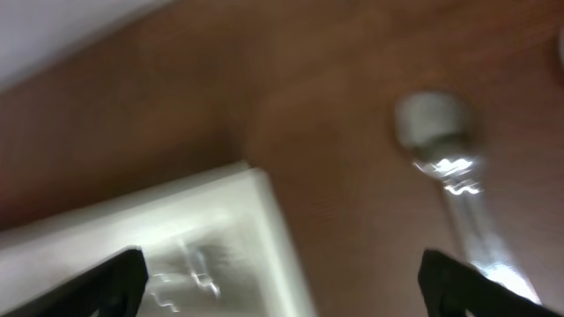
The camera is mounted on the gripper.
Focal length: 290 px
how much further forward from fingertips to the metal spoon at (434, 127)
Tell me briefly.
I'd say 120 millimeters.
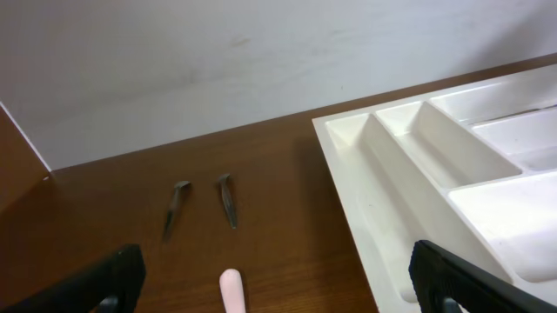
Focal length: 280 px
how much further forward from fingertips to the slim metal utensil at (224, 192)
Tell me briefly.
I'd say 289 millimeters.
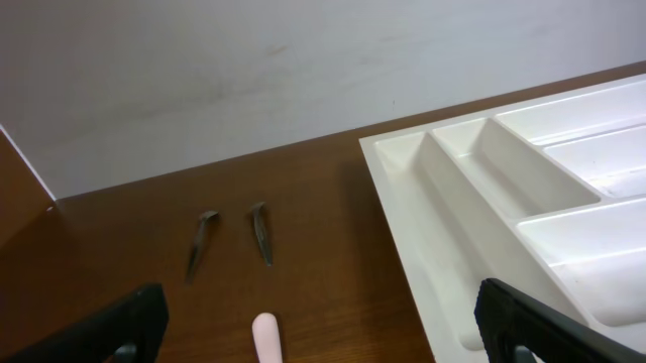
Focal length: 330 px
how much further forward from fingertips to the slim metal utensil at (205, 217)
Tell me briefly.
I'd say 324 millimeters.
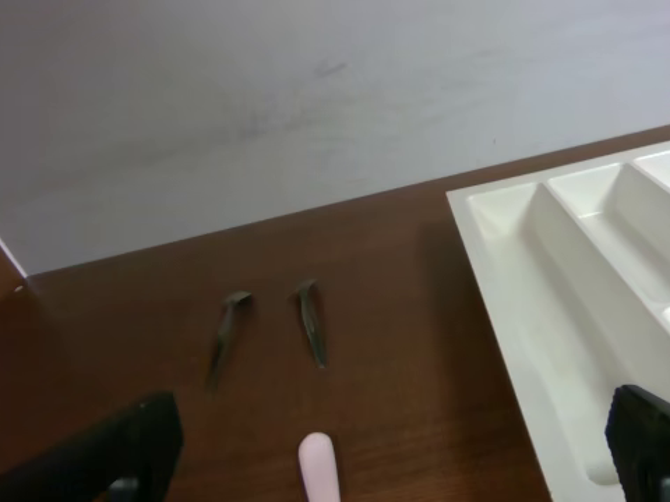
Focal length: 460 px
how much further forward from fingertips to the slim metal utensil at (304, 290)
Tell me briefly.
I'd say 320 millimeters.
